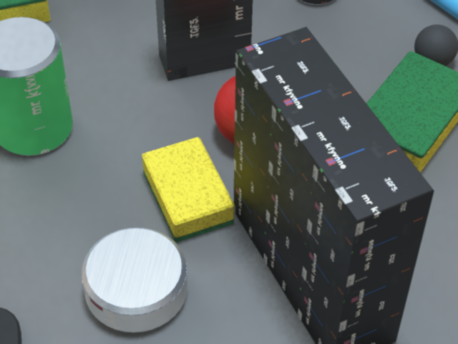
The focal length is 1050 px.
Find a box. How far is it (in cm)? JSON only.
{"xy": [325, 192], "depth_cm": 71.2}
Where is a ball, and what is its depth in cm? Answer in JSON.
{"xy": [437, 44], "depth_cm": 101.4}
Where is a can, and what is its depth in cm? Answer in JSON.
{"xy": [32, 88], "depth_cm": 90.1}
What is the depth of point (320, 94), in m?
0.750
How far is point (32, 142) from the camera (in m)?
0.952
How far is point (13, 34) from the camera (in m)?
0.914
